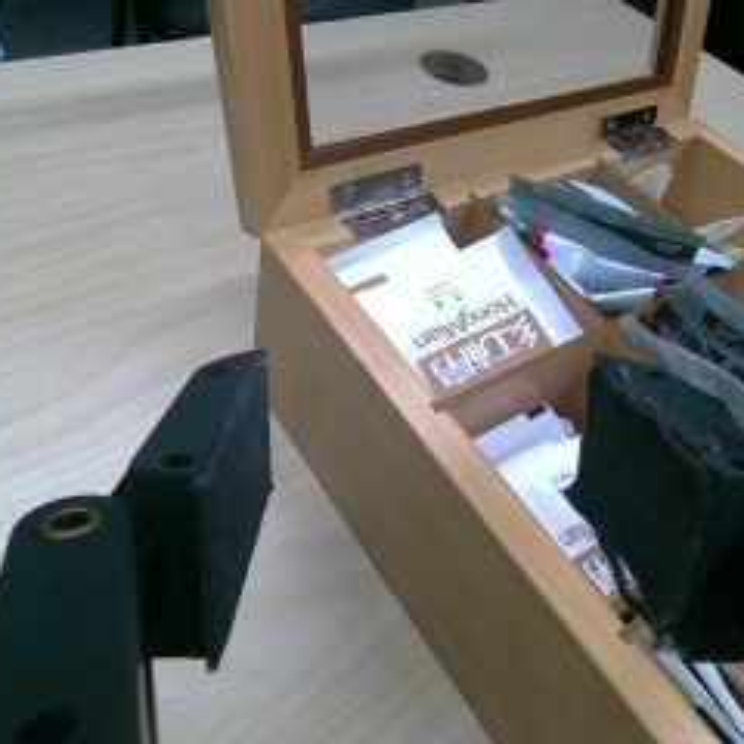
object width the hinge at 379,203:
1.9 centimetres
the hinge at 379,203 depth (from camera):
23.1 centimetres
